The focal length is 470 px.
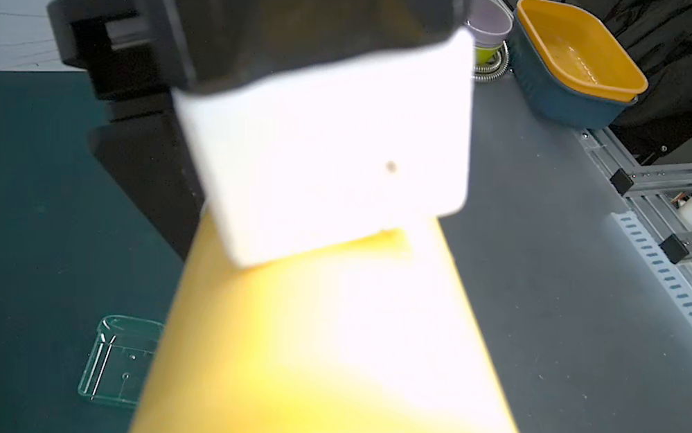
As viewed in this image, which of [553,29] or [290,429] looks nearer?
[290,429]

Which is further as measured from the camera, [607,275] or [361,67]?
[607,275]

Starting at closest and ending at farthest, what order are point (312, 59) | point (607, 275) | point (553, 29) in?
point (312, 59) < point (607, 275) < point (553, 29)

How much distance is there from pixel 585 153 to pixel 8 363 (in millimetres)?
759

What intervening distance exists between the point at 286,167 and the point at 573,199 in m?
0.68

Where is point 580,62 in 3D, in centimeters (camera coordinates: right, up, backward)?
(41.5, 25.9, -83.1)

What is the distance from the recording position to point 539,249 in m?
0.59

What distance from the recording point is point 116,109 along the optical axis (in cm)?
12.4

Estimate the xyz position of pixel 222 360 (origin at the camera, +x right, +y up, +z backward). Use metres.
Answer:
(-0.016, -0.017, -0.062)

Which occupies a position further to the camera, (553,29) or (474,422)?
(553,29)

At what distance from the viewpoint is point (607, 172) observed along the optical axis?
28.07 inches

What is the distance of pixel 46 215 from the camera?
17.98 inches

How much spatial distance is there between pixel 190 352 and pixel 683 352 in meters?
0.64

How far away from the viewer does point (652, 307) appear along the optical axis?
0.58 meters

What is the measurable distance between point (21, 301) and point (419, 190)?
459 mm

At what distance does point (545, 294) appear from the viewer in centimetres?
55.1

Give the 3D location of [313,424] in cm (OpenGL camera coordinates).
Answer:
(-0.4, -2.4, -5.8)

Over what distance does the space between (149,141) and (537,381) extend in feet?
1.53

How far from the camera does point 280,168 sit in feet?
0.19

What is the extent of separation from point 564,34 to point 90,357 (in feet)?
2.85

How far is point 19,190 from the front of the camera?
1.526 feet

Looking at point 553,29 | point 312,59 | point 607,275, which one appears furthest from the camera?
point 553,29

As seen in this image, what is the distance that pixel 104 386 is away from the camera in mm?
385
